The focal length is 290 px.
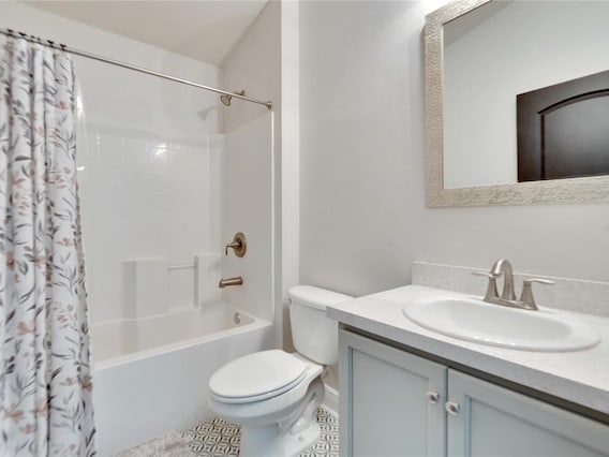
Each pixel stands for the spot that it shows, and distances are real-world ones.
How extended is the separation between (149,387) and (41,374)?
471mm

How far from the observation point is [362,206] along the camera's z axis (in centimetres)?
147

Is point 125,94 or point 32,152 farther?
point 125,94

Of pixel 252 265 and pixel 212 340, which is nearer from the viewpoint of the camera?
pixel 212 340

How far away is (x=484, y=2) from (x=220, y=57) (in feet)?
6.42

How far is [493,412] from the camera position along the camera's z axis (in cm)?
60

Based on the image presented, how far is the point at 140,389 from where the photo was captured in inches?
53.4

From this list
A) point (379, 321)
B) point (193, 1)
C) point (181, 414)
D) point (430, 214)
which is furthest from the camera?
point (193, 1)

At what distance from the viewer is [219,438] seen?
1.46m

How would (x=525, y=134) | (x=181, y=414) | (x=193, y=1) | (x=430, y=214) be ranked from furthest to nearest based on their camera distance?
1. (x=193, y=1)
2. (x=181, y=414)
3. (x=430, y=214)
4. (x=525, y=134)

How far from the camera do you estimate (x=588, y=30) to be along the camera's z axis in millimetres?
860

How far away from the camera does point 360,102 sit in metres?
1.47

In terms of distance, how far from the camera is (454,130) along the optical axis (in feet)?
3.74

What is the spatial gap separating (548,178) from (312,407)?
4.46ft

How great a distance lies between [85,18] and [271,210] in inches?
68.9

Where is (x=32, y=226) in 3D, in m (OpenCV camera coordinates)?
(-0.98, -0.01, 1.03)

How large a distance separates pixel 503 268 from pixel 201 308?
2041 millimetres

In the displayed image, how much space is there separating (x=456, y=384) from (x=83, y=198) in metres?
2.23

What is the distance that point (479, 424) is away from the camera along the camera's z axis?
617 millimetres

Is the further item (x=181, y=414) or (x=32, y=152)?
(x=181, y=414)

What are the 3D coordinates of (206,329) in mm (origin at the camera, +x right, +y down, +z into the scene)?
(-768, 792, 2254)

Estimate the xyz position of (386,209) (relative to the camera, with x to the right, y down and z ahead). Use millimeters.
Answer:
(384, -88, 1367)

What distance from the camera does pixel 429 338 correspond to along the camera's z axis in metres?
0.68
